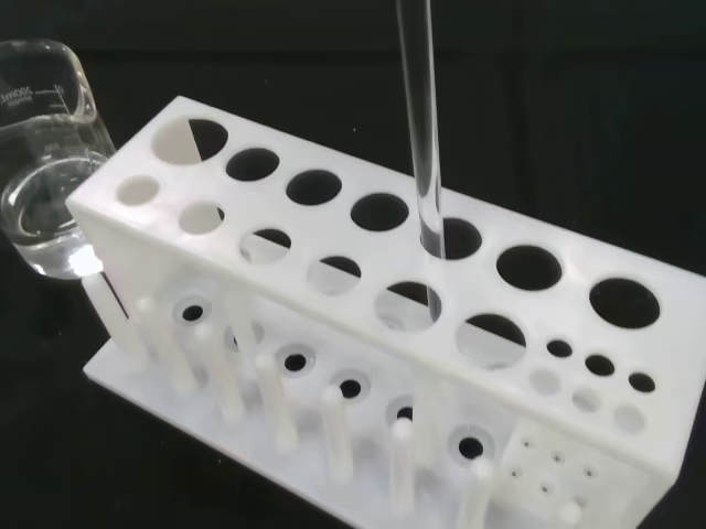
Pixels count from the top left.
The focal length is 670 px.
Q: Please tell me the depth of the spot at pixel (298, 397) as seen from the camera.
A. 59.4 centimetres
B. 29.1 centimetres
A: B
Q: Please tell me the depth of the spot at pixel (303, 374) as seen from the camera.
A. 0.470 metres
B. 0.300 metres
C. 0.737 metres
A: B
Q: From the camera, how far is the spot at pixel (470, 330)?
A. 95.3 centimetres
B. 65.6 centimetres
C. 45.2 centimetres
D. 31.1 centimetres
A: D
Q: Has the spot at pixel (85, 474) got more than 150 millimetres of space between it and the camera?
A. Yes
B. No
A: A
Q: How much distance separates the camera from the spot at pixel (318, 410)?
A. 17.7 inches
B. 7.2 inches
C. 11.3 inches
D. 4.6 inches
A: C
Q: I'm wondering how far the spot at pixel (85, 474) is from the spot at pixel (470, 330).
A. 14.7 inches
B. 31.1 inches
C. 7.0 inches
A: C
